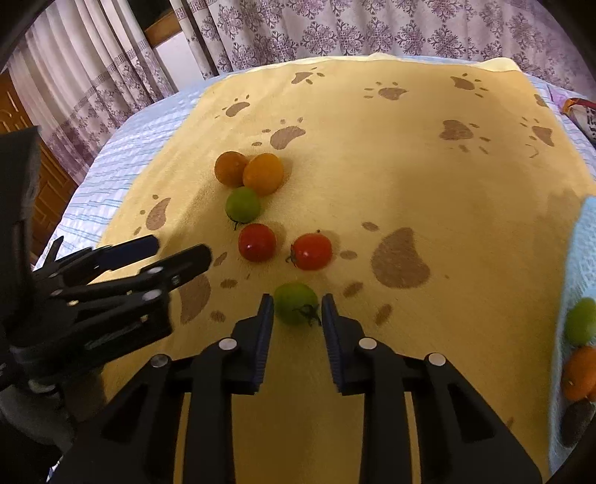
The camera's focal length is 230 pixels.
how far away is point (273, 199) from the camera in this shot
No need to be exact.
19cm
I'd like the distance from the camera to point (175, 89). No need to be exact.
78cm
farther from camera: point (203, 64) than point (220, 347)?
yes
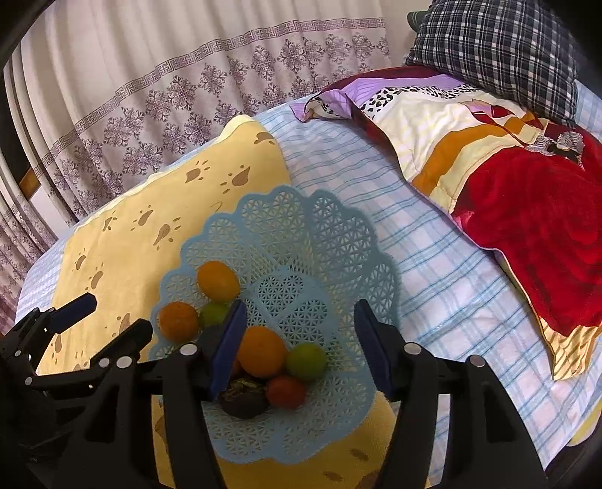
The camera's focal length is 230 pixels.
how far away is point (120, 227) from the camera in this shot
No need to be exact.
39cm
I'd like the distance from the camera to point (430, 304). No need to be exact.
16cm
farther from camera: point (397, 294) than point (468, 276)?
no
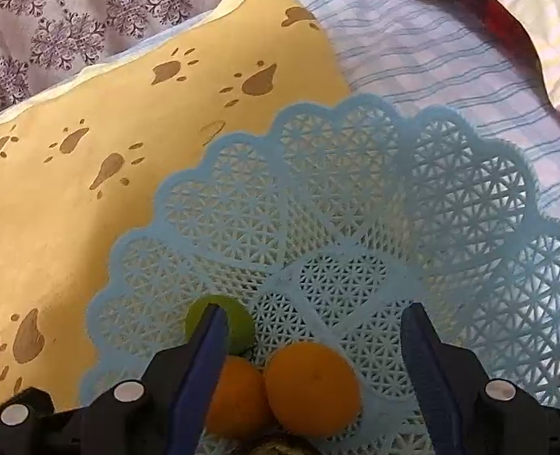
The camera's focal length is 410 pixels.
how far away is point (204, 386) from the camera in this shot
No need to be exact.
9cm
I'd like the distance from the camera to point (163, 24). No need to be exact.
74cm
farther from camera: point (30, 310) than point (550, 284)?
yes
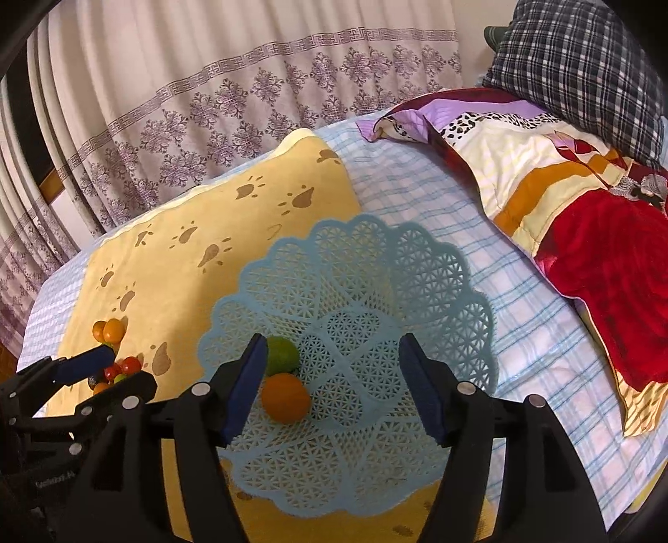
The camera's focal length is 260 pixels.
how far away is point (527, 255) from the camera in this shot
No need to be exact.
18cm
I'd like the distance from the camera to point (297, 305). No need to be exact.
23cm
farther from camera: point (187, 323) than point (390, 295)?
yes
